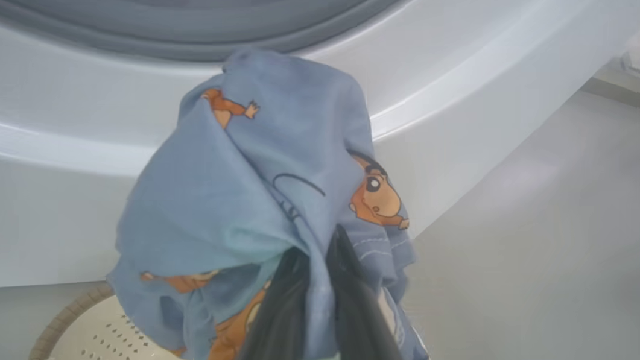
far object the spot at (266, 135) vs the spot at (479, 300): spot at (479, 300)
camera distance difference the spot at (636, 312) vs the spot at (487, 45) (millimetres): 372
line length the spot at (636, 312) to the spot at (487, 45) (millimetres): 772
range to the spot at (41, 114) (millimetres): 176
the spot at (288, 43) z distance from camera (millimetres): 178
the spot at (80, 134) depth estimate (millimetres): 191
